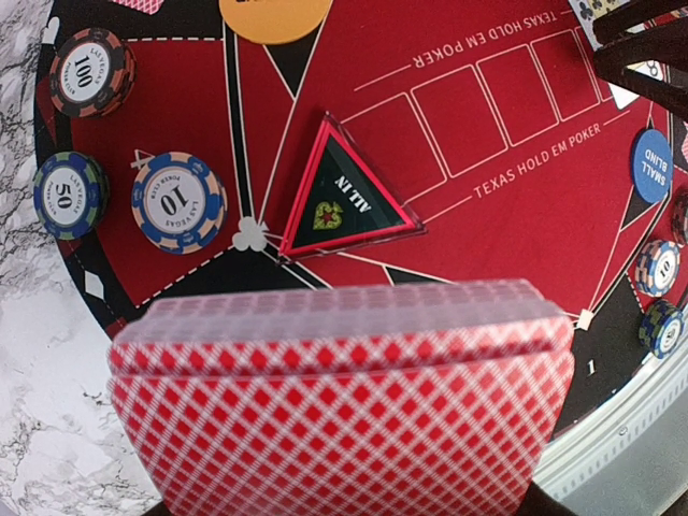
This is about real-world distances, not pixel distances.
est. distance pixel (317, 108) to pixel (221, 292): 9.4 cm
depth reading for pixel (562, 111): 16.0 cm
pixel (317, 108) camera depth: 14.6 cm
